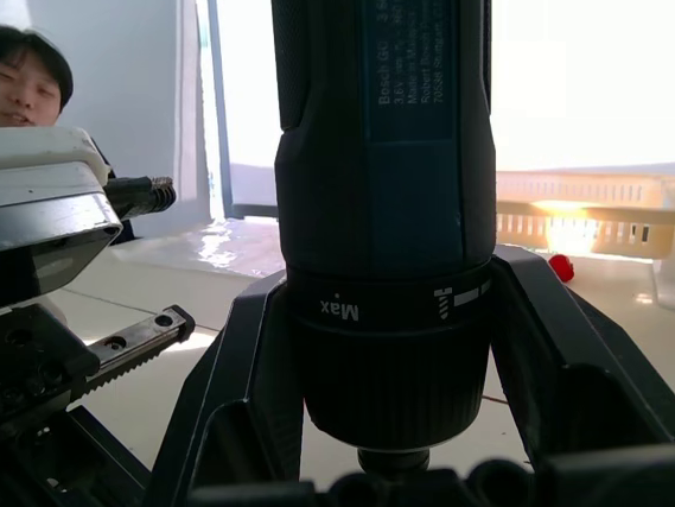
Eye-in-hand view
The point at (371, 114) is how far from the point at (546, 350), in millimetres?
About 40 millimetres.
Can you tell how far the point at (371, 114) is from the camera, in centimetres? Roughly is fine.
Roughly 6 centimetres from the viewpoint.
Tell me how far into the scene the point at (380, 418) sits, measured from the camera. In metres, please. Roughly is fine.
The camera is 0.08 metres from the point at (380, 418).
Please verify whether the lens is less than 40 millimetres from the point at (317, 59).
no
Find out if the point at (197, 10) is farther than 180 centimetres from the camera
no
